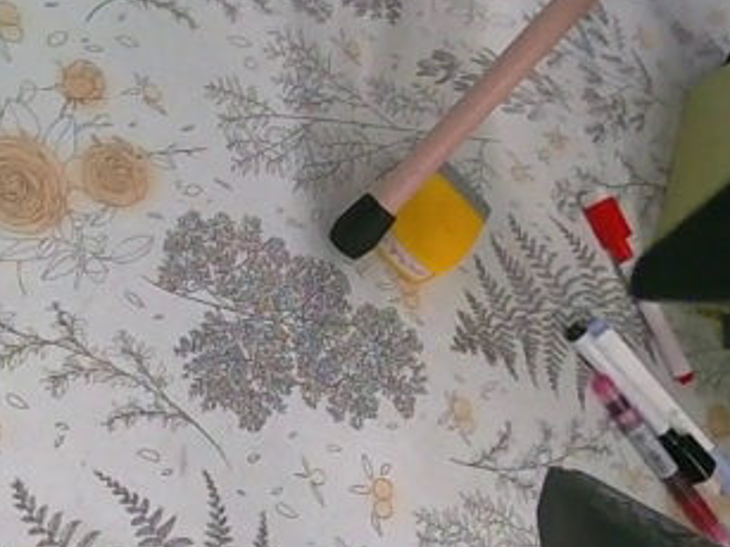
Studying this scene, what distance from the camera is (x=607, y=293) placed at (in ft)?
1.80

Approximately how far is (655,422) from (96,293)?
292 mm

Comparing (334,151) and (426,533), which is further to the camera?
(334,151)

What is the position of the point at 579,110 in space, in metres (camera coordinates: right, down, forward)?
(0.115, -0.088, 0.588)

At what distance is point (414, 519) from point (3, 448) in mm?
175

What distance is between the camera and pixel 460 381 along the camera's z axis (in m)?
0.46

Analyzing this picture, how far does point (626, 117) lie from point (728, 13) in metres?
0.17

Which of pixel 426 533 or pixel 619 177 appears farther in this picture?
pixel 619 177

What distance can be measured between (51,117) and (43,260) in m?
0.06

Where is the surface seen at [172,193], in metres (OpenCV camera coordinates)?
(-0.078, -0.031, 0.406)

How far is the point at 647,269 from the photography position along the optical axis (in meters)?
0.32

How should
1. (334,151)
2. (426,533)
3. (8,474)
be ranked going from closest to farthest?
(8,474), (426,533), (334,151)

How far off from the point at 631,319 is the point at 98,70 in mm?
302

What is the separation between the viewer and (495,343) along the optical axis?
486 mm

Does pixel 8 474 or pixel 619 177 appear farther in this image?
pixel 619 177

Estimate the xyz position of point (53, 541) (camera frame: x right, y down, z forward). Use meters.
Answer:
(-0.105, 0.090, 0.328)

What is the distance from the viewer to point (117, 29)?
419mm

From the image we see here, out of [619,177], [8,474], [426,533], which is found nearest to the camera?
[8,474]

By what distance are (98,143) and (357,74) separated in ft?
0.48

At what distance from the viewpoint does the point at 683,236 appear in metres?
0.31

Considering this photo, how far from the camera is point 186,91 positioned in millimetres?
429

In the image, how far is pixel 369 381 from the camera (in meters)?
0.43

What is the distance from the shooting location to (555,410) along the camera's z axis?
0.49 metres
